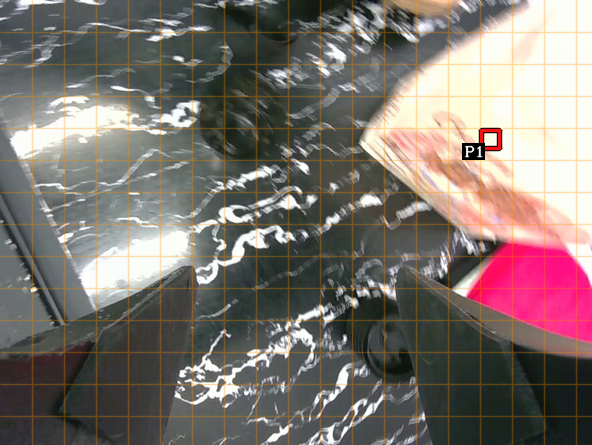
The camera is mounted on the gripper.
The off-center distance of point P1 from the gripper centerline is 15 cm right.
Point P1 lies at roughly 29 cm from the camera.
